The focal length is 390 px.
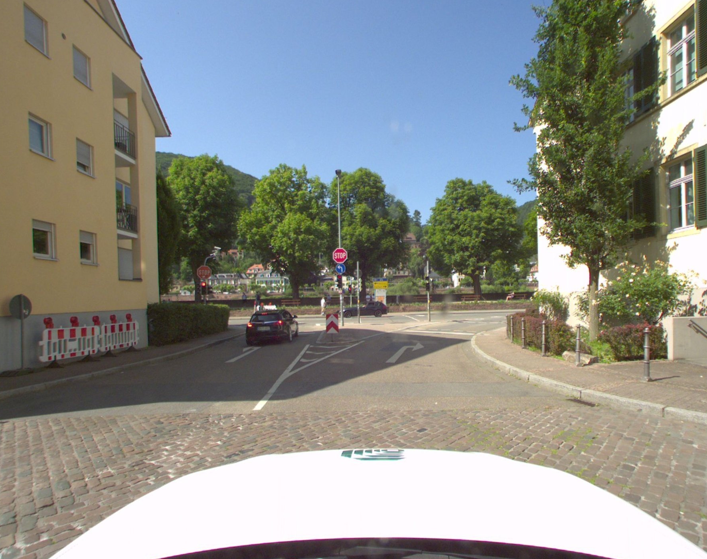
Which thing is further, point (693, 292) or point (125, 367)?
point (125, 367)

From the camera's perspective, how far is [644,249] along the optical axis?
1080 centimetres

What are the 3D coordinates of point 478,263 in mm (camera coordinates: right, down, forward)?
(14032, -1707, 43082)

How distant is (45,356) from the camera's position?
33.1 feet

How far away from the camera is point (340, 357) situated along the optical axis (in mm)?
11213

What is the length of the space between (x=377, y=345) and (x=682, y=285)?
29.1 feet

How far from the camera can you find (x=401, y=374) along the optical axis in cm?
844

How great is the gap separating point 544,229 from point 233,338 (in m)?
15.2

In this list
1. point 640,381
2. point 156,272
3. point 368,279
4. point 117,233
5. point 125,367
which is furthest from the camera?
point 368,279

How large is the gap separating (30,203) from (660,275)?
15846 millimetres

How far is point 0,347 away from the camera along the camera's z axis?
9460 millimetres

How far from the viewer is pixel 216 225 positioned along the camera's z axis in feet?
140

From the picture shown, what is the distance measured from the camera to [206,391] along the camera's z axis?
733 centimetres

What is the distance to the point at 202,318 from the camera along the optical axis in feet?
64.4

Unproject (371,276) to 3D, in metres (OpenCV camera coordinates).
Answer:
(2.28, -0.30, 48.19)

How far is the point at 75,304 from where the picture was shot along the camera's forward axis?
11876 mm

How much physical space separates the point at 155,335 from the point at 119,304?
85.4 inches

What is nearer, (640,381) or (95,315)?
(640,381)

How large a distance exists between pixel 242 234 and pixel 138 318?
1042 inches

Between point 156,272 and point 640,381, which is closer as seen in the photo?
point 640,381

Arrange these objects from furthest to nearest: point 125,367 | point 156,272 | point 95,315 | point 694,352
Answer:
point 156,272, point 95,315, point 125,367, point 694,352

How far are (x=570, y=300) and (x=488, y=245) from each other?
120 ft

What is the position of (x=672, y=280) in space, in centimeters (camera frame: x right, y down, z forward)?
(744, 1, 877)
